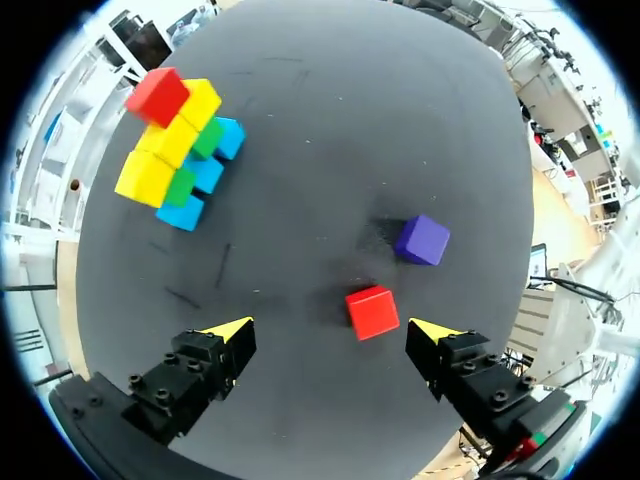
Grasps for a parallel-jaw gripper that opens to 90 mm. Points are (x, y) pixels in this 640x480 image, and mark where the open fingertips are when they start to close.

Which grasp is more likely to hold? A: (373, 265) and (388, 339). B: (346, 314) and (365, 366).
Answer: A

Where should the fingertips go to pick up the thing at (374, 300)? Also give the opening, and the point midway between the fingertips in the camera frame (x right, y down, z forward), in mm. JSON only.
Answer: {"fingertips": [[336, 319], [399, 297]], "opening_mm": 54, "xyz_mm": [31, 51, 162]}

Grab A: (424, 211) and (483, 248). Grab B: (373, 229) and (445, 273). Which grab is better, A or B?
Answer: B

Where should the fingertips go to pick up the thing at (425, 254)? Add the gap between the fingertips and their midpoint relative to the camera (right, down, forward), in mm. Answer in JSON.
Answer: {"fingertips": [[378, 224], [449, 257]], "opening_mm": 73, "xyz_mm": [73, -2, 166]}

